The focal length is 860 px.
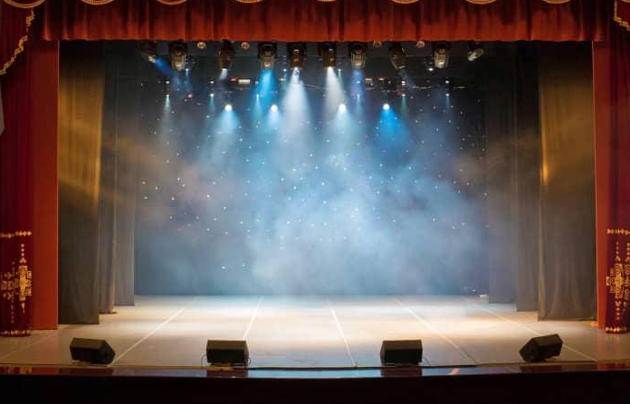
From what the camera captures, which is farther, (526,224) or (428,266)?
(428,266)

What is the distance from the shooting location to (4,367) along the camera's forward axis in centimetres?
720

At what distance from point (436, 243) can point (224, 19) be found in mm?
6693

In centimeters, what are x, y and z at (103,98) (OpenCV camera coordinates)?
(-288, -141, 1173)

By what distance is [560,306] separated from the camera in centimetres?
1115

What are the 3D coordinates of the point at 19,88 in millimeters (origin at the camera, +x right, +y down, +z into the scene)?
(-3344, -1291, 9740)

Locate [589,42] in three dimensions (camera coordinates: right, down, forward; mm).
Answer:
(3515, -2050, 10975)

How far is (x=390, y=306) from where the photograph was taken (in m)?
12.9

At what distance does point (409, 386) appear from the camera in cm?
647

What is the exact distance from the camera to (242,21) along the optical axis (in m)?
9.56

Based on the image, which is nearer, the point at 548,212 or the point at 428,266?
the point at 548,212

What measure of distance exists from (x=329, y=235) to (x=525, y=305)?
13.0 ft

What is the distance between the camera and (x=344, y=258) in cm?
1488

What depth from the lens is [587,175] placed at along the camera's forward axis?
1121 cm

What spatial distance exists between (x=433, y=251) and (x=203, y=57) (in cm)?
509

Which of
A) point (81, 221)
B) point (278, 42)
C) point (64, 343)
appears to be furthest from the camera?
point (278, 42)

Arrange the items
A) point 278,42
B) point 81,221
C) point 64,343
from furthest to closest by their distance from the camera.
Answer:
1. point 278,42
2. point 81,221
3. point 64,343

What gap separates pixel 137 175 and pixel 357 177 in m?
3.72

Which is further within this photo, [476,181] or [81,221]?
[476,181]

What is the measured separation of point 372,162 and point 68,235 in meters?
5.80

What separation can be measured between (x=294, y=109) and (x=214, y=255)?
2848 mm

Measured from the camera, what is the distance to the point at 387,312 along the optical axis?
12158 millimetres

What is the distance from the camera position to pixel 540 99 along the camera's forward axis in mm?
11159
